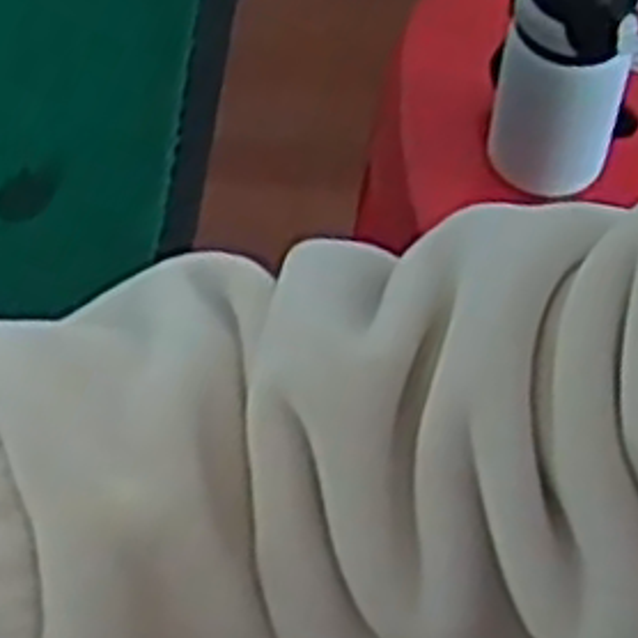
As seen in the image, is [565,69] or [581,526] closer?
[581,526]

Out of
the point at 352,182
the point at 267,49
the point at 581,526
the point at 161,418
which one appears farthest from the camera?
the point at 267,49

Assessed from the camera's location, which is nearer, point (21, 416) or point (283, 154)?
point (21, 416)

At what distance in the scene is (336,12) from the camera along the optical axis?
148.2 cm

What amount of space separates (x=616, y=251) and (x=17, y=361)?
6.44 inches

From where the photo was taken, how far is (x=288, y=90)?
1470 millimetres

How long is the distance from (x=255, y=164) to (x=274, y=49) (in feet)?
0.422

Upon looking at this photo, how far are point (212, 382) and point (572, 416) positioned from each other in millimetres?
98

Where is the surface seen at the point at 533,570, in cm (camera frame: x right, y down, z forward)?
(5.2, 6.1, 35.4)

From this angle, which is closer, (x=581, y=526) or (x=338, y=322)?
(x=581, y=526)

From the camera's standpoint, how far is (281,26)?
1495 mm

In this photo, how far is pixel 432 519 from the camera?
362 mm

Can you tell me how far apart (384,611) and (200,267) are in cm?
11.5

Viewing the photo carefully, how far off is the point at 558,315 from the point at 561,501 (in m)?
0.046

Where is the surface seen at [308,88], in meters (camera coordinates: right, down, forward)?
(-0.010, -0.232, 1.460)

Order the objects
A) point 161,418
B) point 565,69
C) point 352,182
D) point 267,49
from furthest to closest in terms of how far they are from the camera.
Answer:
1. point 267,49
2. point 352,182
3. point 565,69
4. point 161,418

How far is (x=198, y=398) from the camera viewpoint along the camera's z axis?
15.13 inches

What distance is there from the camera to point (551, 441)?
354 millimetres

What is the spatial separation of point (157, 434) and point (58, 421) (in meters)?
0.026

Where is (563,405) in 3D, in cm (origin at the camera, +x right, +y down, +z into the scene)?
(5.9, 2.1, 35.1)

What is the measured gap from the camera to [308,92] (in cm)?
146.0

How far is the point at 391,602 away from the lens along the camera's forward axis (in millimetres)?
381

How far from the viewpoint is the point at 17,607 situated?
1.242 feet
